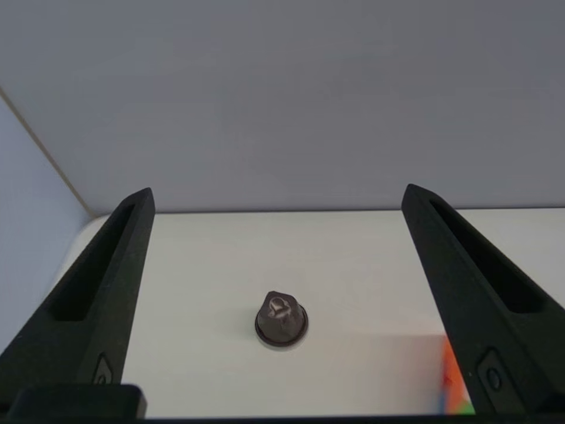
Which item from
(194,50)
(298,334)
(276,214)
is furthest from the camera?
(276,214)

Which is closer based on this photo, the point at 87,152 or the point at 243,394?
the point at 243,394

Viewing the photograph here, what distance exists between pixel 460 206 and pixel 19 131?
13.80 inches

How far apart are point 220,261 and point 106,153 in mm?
125

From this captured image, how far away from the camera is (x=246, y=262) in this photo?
12.09 inches

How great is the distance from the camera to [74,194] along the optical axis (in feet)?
1.07

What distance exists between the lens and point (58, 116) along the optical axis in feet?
0.87

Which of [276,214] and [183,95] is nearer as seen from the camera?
[183,95]

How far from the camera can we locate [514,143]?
274 millimetres

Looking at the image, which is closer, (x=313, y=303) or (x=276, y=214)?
(x=313, y=303)

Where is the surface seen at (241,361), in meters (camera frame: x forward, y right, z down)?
(0.257, -0.028, 0.102)

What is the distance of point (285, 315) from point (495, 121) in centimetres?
19.0

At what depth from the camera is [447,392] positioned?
229mm

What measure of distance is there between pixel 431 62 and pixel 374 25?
4.3 centimetres

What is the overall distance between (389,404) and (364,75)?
0.20 meters

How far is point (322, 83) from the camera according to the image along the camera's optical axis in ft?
0.80

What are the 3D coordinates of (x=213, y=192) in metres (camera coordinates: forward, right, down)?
(0.319, -0.059, -0.017)

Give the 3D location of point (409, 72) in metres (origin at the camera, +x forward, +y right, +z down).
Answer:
(0.236, 0.076, -0.084)

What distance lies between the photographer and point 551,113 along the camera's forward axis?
10.10 inches

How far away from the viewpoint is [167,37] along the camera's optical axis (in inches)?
8.74

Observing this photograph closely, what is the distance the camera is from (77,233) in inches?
13.05

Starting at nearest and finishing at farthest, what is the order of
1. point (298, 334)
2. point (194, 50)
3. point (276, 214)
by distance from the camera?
point (194, 50) < point (298, 334) < point (276, 214)

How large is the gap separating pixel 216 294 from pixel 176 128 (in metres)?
0.13
